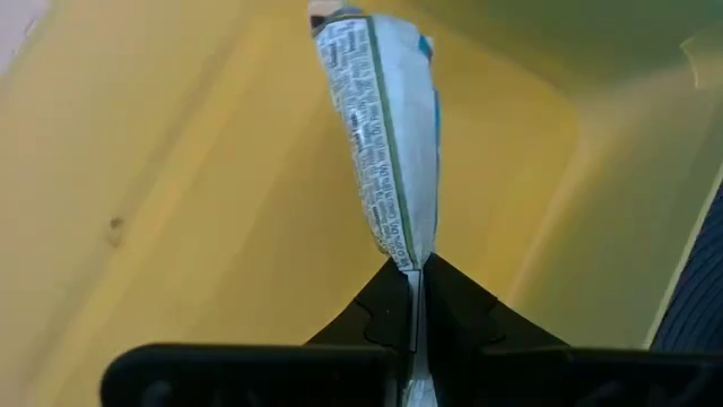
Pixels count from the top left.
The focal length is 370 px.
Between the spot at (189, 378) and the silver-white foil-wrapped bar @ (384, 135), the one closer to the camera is the spot at (189, 378).
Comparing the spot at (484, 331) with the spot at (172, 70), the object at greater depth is the spot at (172, 70).
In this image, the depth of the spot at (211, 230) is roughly 15.7 centimetres.
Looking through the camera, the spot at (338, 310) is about 15.9 centimetres away.
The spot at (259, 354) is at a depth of 3.5 centimetres.
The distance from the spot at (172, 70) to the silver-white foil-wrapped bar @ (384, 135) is 11.6 centimetres.
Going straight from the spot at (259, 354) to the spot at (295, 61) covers 15.6 centimetres.
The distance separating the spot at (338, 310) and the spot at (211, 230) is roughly 6.5 centimetres.
